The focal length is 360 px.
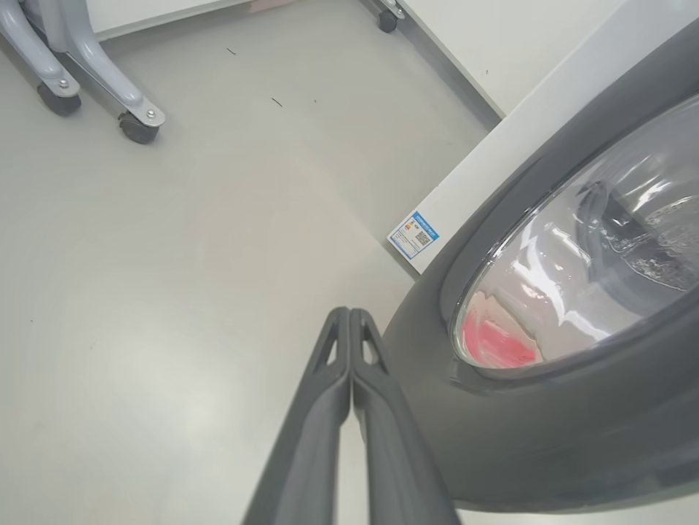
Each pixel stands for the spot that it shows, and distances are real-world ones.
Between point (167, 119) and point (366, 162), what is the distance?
1.338 feet

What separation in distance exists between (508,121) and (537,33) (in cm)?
56.0

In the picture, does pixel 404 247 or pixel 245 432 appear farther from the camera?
pixel 404 247

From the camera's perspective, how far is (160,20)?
0.660 m

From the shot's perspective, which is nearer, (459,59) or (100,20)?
(100,20)

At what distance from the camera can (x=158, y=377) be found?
0.474 metres

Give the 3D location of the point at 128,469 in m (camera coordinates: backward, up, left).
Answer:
(-0.418, -0.258, 0.274)

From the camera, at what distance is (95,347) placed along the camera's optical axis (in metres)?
0.456

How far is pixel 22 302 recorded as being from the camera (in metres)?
0.438

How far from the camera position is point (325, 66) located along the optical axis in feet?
2.901

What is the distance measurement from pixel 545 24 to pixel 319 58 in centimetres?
52.9

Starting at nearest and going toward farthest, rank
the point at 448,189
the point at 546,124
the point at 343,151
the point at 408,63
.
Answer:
the point at 546,124, the point at 448,189, the point at 343,151, the point at 408,63

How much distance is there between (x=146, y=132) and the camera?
0.599m

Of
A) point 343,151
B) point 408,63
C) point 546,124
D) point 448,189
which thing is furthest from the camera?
point 408,63

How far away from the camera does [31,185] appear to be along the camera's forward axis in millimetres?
497

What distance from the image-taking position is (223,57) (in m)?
0.753

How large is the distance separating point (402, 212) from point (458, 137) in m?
0.363

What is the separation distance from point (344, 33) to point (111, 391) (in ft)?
3.250

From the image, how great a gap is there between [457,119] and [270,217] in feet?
2.218

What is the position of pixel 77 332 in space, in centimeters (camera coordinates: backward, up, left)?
(-45.4, -9.2, 35.9)

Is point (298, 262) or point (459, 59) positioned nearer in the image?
point (298, 262)

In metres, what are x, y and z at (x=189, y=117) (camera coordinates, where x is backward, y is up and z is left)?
(-0.661, 0.268, 0.294)

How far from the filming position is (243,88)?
0.745 metres
